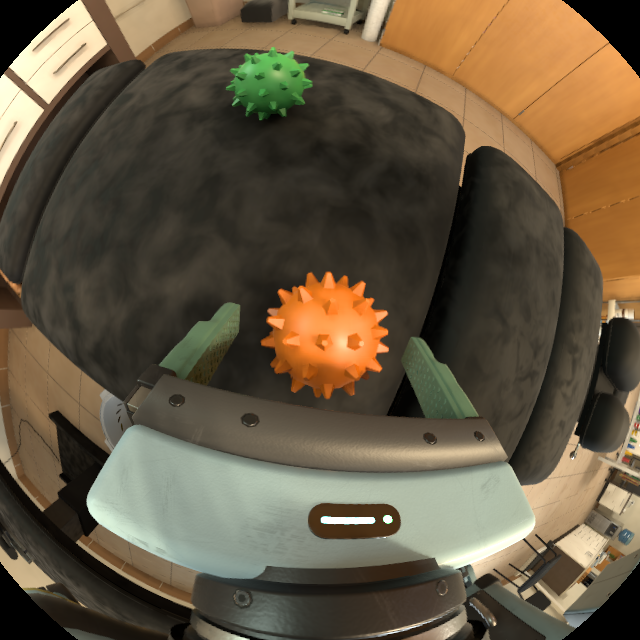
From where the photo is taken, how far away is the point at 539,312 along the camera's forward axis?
8.51 inches

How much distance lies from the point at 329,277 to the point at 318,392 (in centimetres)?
7.2

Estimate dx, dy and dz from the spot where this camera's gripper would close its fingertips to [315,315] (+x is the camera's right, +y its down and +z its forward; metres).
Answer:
(-0.006, -0.011, -0.031)

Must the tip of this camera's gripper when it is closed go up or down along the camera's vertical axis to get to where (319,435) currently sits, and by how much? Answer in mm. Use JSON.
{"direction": "down", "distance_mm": 20}

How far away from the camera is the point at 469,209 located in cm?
25.3

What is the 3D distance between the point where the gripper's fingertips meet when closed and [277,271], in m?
0.069

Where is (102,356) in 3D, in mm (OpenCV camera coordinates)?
(-218, 37, 171)

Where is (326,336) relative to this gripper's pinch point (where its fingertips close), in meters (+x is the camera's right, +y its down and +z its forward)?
(0.000, -0.001, -0.036)

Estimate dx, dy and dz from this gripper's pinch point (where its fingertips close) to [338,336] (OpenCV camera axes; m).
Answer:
(0.006, -0.001, -0.034)

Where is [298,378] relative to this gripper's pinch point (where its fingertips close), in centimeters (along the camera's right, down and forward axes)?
(-1.6, 2.4, -1.7)

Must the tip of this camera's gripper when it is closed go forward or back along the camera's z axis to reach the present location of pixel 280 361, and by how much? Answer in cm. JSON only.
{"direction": "back", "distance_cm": 2.0}

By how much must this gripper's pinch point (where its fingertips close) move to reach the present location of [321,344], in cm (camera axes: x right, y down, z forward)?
(-0.3, 0.2, -4.0)

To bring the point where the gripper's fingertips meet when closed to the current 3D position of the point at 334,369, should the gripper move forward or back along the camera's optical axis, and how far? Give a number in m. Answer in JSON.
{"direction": "back", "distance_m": 0.030}

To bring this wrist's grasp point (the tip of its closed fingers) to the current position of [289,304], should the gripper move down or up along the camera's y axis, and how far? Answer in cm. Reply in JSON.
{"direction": "up", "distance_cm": 1.8}

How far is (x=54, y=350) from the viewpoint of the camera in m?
0.650

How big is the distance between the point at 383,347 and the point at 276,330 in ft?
0.217

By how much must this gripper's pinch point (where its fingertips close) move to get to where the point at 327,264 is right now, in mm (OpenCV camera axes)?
(2, -54, 37)

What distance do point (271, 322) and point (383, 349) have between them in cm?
7.0

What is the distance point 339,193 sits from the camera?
190mm

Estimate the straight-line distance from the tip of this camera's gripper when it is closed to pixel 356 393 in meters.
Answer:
0.074
